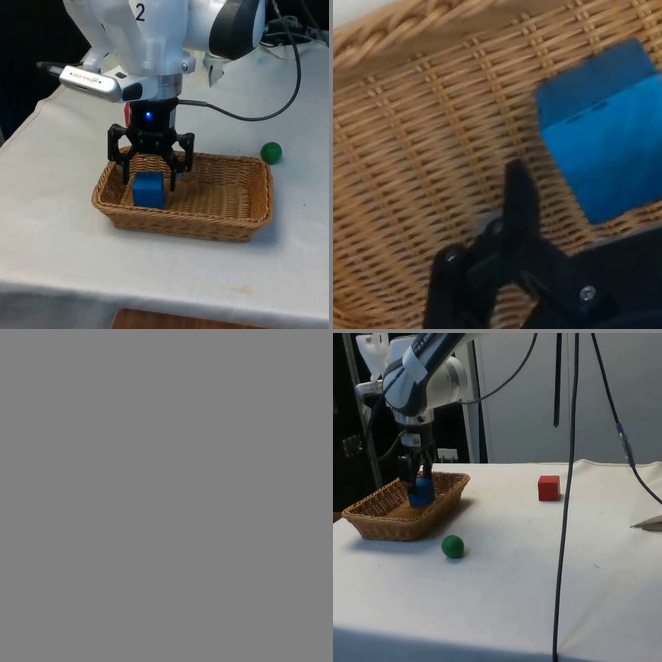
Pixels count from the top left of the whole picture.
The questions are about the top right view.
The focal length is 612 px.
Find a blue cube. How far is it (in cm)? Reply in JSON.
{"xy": [618, 130], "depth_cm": 23.8}
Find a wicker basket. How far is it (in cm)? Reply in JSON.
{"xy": [360, 189], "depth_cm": 30.8}
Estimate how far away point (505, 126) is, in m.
0.293
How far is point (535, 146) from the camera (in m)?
0.299
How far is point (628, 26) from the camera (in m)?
0.271
